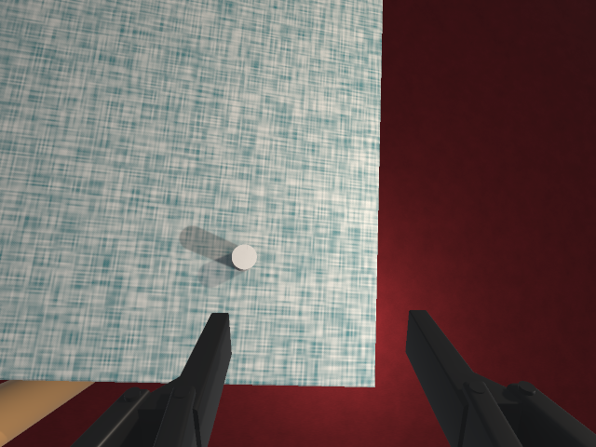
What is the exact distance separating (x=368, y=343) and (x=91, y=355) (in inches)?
13.14

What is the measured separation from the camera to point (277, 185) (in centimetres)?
48.7

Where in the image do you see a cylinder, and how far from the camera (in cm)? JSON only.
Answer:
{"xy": [244, 257], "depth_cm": 41.5}

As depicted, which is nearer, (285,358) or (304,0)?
(285,358)

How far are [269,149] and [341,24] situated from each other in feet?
0.773

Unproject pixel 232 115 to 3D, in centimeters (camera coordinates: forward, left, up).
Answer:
(49.3, 9.0, 14.9)

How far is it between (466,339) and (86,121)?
135.4cm

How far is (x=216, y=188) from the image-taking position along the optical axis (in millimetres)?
472

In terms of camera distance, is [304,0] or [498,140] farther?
[498,140]

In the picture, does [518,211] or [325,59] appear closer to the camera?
[325,59]

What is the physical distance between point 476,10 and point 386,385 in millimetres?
1622

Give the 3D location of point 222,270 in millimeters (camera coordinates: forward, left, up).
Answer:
(454, 96, -59)

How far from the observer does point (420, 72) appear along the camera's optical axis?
58.63 inches

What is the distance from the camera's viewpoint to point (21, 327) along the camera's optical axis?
1.325 feet

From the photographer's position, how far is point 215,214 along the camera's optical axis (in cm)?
46.5

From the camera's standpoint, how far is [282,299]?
462 millimetres

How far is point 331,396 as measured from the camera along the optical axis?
1196 mm

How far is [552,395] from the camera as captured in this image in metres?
1.342
